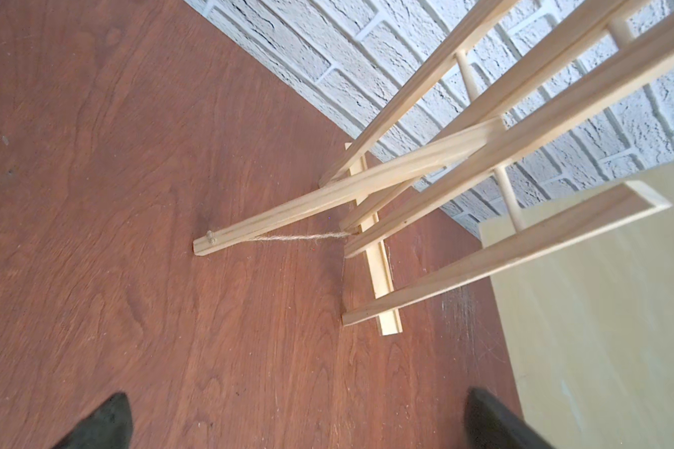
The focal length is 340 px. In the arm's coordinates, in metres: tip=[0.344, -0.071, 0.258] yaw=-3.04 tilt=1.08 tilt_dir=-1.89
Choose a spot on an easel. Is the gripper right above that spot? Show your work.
Easel: pixel (562, 45)
Spot straight below the gripper: (112, 394)
Error right in the picture ≈ 0.145 m
Error up in the picture ≈ 0.175 m
Picture right, in the arm's axes = (cos(yaw), sin(yaw)) = (cos(-3.04), sin(-3.04)) = (-0.995, -0.101)
Picture up, in the arm's axes = (-sin(yaw), cos(yaw)) = (0.101, -0.995)
Move = error right * picture right + error up * picture up = 0.145 * (-0.995, -0.101) + 0.175 * (0.101, -0.995) = (-0.127, -0.189) m
New position = tip + move = (0.344, -0.071) + (-0.127, -0.189) = (0.217, -0.260) m
Distance to move = sqrt((-0.127)^2 + (-0.189)^2) = 0.228 m
Lined up (within 0.02 m)? 0.228 >= 0.02, so no
